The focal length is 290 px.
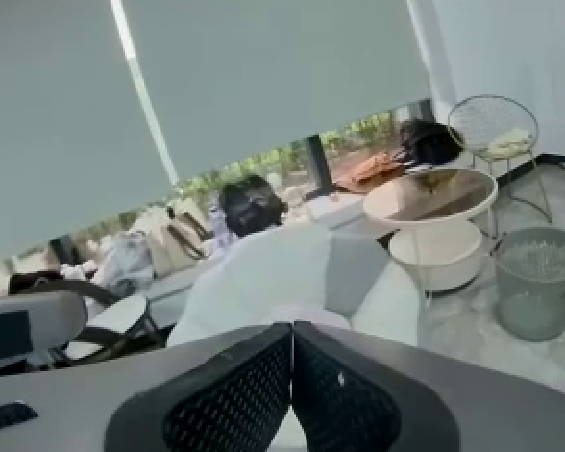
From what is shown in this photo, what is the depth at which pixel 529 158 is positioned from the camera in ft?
6.140

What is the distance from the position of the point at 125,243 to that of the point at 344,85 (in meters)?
1.497

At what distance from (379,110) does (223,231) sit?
118.1 centimetres

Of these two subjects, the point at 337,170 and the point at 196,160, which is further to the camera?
the point at 337,170

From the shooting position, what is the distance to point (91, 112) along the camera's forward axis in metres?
1.302

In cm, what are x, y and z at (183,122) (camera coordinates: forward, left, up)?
(143.1, 53.0, 54.1)

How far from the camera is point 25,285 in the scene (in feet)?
4.098

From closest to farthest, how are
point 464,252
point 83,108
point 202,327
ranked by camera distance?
point 202,327
point 464,252
point 83,108

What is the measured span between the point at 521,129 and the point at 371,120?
97.9cm

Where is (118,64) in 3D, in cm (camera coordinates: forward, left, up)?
(125.9, 87.1, 82.0)

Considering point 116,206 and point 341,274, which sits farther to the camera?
point 116,206

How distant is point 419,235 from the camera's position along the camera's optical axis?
4.504ft

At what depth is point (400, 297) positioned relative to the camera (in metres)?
0.913

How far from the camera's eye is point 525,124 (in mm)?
1414

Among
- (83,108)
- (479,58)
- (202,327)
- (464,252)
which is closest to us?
(202,327)

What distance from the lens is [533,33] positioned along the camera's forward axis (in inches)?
57.27

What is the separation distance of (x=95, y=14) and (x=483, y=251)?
2.276 meters

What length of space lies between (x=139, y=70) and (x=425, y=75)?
1767 millimetres

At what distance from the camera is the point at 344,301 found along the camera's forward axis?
1.072m

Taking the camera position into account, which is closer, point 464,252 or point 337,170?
point 464,252

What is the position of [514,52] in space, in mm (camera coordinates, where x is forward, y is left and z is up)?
(1538, -1705, 1217)

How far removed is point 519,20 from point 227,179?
2.505 metres

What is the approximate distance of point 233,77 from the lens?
141.6 cm
